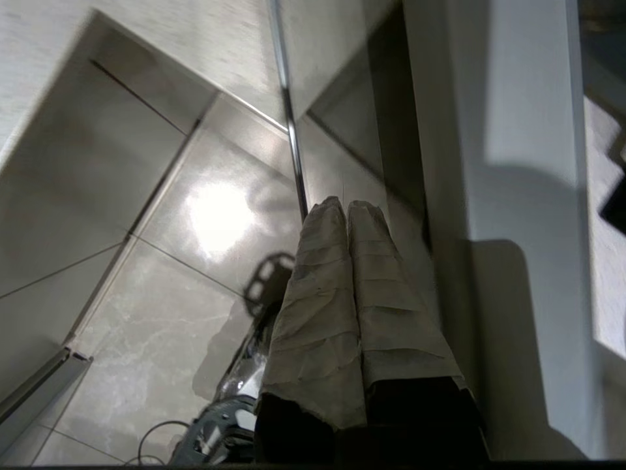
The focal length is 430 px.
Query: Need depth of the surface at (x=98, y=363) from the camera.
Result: 120.6 centimeters.
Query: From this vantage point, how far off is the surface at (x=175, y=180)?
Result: 115.9 centimeters.
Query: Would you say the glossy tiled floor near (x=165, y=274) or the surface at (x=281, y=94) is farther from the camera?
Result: The glossy tiled floor near (x=165, y=274).
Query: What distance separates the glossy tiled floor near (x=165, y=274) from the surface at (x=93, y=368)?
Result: 34.9 centimeters.
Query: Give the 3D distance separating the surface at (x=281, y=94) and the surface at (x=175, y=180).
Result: 87.4 centimeters.
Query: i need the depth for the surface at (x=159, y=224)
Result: 117.2 centimeters.
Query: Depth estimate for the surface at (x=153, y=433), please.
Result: 125.2 centimeters.
